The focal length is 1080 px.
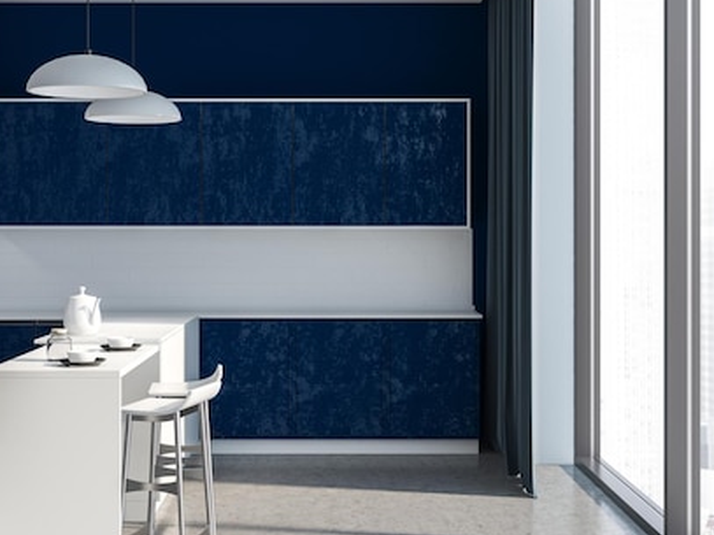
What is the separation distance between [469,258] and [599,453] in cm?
167

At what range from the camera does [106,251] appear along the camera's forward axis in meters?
7.44

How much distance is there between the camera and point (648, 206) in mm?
5404

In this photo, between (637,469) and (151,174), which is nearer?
(637,469)

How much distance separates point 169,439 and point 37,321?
141 cm

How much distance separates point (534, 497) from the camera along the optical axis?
19.4 feet

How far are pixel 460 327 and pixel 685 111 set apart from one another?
2.70m

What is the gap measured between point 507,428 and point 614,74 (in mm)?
2144

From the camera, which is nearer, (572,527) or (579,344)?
(572,527)

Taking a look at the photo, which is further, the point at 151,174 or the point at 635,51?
the point at 151,174

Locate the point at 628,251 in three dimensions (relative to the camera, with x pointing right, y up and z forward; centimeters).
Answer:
(143, 8, 574)

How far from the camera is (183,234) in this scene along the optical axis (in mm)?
7476

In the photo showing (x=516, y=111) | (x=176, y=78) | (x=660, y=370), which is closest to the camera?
(x=660, y=370)

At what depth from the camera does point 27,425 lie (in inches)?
166

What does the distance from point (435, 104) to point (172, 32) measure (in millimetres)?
1911

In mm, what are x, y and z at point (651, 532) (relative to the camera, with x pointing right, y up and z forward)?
(1360, -1224, 5051)

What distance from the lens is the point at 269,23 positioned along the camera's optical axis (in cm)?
747

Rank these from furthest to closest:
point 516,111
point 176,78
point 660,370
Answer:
point 176,78, point 516,111, point 660,370

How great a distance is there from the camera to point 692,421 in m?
4.66

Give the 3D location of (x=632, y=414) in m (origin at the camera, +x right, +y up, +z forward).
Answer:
(1.44, -0.77, 5.70)

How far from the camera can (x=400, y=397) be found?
276 inches

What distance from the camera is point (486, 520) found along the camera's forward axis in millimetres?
5466

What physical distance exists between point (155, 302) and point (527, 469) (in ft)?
9.49
